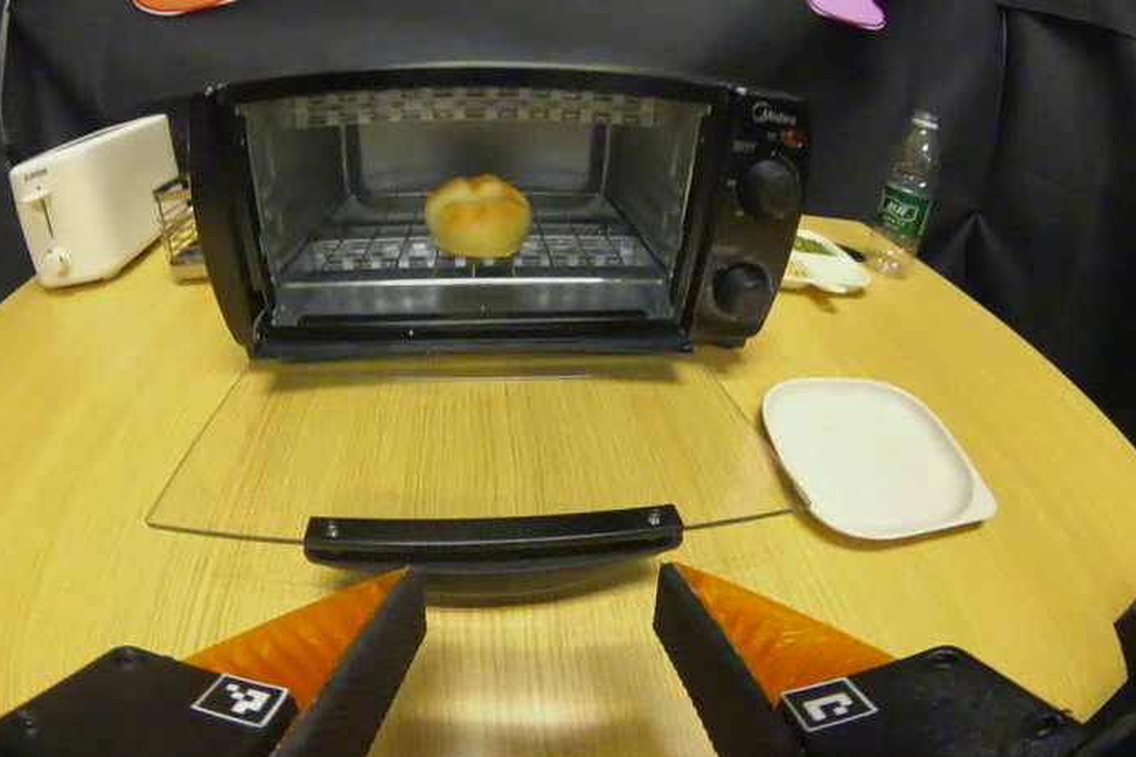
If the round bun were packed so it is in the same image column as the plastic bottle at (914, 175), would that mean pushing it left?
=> No.
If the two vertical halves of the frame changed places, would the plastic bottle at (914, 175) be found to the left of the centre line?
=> Yes.
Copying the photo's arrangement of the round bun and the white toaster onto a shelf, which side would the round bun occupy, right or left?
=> Right.
